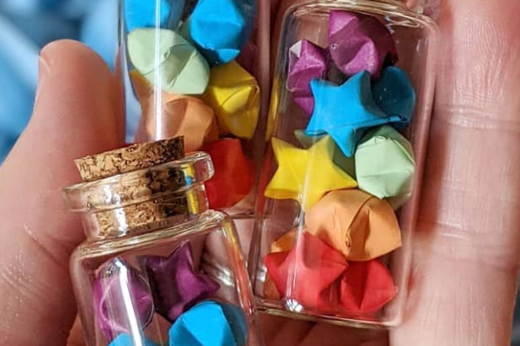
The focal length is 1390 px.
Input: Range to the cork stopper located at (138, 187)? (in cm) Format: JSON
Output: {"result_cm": 15.8}
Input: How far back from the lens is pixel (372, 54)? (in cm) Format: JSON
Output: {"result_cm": 17.5}
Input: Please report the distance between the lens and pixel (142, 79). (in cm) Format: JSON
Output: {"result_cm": 18.4}
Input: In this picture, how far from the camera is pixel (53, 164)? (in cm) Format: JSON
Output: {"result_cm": 16.9}
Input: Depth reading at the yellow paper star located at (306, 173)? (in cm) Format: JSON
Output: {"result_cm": 17.9}
